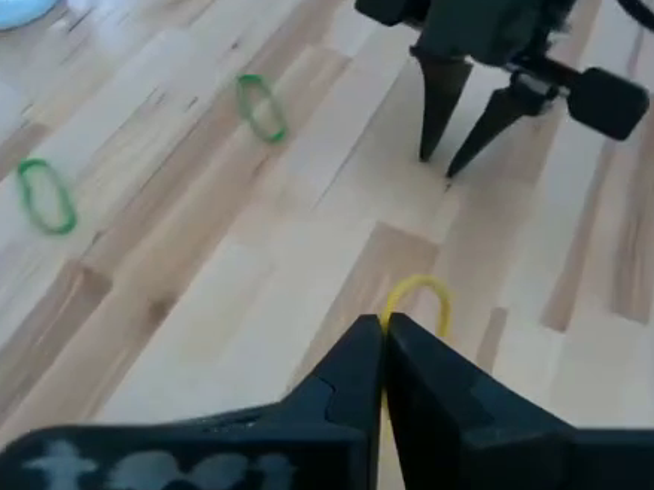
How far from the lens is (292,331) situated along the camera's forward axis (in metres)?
0.291

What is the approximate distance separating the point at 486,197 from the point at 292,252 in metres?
0.141

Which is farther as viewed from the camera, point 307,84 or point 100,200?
point 307,84

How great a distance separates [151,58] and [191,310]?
0.250m

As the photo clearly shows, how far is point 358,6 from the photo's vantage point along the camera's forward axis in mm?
315

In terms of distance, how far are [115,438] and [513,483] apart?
0.036 m

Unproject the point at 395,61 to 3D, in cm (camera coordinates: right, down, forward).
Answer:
(5.9, -15.8, 41.6)

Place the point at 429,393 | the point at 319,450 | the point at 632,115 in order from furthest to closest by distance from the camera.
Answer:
1. the point at 632,115
2. the point at 429,393
3. the point at 319,450

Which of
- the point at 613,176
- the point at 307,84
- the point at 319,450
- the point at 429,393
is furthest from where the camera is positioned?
the point at 307,84

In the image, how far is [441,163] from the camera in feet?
1.166

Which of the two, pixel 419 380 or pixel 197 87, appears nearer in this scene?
pixel 419 380

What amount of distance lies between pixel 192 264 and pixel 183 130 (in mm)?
123

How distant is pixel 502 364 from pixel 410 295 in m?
0.067

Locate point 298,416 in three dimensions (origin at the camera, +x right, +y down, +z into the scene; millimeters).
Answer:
(-4, 22, 63)

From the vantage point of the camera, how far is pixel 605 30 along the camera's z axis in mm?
433

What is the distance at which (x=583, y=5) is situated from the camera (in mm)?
453

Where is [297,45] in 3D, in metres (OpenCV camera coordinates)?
(-0.026, -0.177, 0.431)

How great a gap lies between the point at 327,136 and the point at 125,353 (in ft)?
0.682

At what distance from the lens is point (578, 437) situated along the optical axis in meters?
0.036

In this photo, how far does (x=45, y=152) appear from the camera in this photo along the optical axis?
373mm

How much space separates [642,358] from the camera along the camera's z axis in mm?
274

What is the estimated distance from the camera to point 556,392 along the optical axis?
0.870ft

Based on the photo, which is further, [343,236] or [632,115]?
[343,236]
